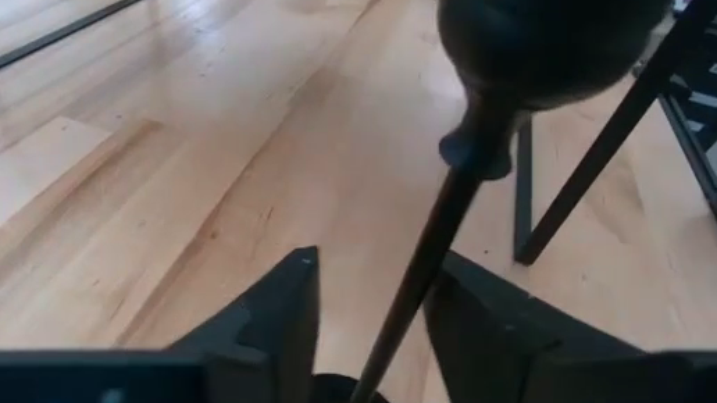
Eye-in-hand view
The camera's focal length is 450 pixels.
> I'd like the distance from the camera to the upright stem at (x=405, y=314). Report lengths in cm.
9.6 cm
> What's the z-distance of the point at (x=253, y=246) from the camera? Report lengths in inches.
9.9 in
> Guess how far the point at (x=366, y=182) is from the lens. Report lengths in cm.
30.9 cm
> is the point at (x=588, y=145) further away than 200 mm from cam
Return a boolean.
true
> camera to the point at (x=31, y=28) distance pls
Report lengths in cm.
36.1 cm
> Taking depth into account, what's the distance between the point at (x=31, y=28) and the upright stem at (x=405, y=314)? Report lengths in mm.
429 mm
